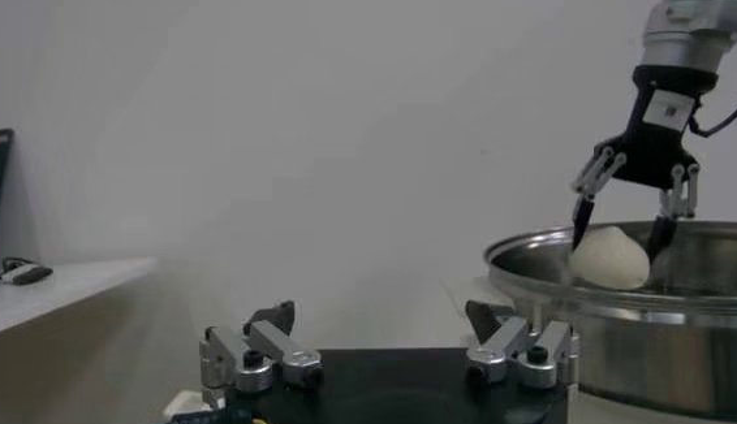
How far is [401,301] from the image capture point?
26.09 inches

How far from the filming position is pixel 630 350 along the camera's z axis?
0.868 ft

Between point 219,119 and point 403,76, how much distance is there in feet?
0.925

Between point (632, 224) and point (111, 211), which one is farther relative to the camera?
point (111, 211)

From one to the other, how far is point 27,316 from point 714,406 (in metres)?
0.569

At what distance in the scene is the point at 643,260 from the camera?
438mm

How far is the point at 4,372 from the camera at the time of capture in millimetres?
700

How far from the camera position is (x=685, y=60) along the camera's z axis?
378 mm

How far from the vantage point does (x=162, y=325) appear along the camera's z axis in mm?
680

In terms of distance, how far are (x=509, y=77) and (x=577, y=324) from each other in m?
0.428

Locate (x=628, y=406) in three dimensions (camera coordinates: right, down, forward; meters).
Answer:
(0.162, 0.121, 0.269)

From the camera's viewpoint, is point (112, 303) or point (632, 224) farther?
point (112, 303)

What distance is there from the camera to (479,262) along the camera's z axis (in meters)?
0.649

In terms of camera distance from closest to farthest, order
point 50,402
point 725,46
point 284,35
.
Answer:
point 725,46
point 284,35
point 50,402

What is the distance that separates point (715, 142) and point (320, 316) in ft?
2.056

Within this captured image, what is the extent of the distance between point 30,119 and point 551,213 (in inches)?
32.01

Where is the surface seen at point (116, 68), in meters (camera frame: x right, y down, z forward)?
(-0.385, -0.220, 0.638)

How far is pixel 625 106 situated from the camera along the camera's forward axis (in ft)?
1.999

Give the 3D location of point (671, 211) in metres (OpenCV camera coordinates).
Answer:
(0.298, -0.001, 0.424)

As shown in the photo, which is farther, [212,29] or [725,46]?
[212,29]

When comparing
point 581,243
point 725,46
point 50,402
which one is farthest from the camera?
point 50,402

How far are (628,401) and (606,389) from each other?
0.013 meters

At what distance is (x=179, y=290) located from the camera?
0.672 meters
